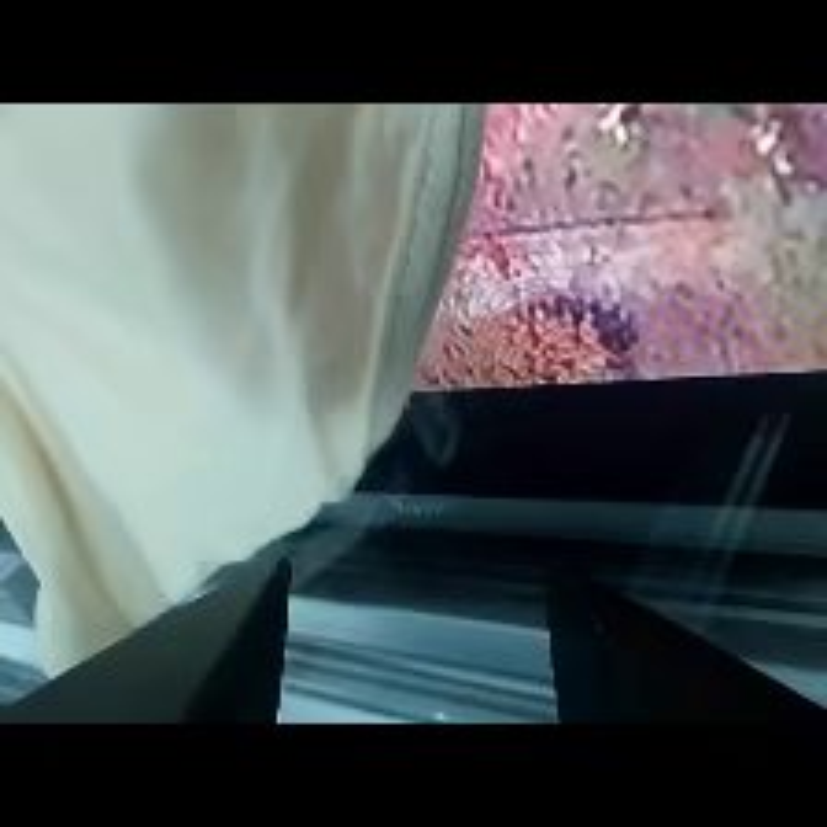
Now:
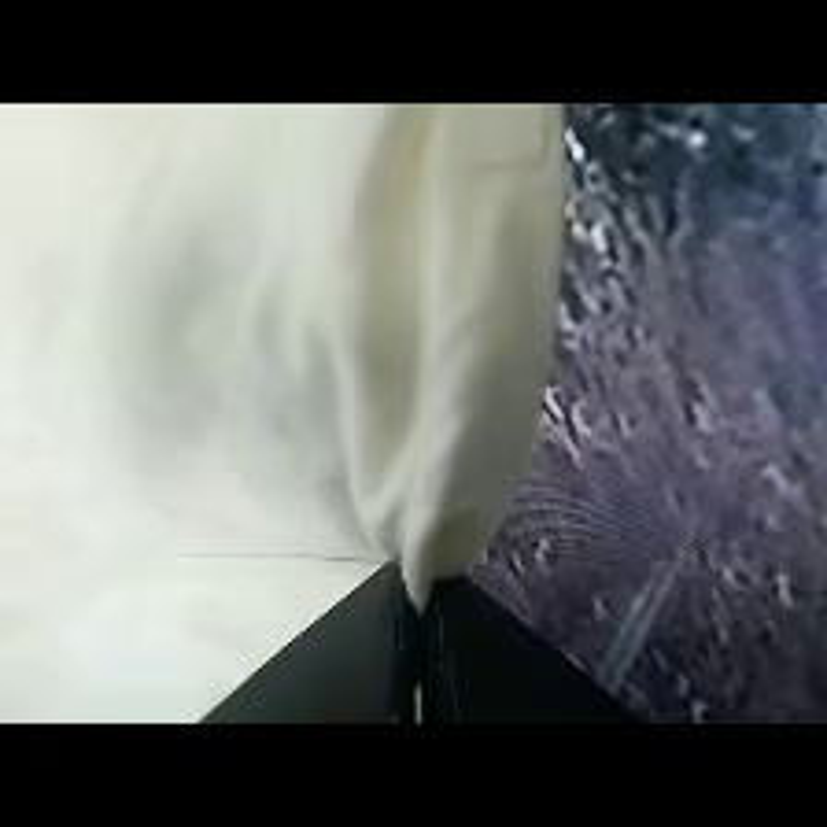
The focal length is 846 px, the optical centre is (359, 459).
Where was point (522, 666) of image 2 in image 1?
on the gripper
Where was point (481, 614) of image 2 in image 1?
on the gripper
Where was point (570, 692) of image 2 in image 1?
on the gripper
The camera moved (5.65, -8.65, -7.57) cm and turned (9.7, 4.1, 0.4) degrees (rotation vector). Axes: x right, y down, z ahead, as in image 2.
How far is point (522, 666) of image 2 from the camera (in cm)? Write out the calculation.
Match in image 1: it moves with the camera, so can't triangulate
Depth ≈ 11.6 cm
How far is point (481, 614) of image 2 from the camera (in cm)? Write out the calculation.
Match in image 1: it moves with the camera, so can't triangulate
Depth ≈ 13.6 cm
